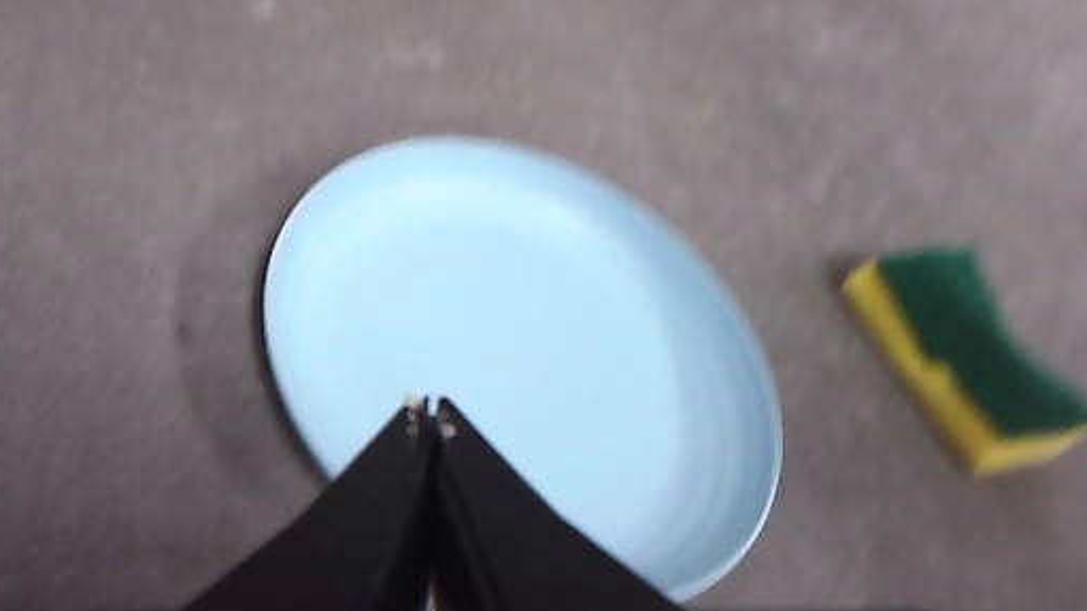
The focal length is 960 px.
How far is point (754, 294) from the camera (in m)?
0.462
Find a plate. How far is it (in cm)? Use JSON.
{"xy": [481, 275], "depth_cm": 39.7}
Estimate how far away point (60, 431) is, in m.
0.298
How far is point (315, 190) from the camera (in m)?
0.374
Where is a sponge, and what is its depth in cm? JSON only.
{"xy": [1005, 414], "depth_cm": 42.4}
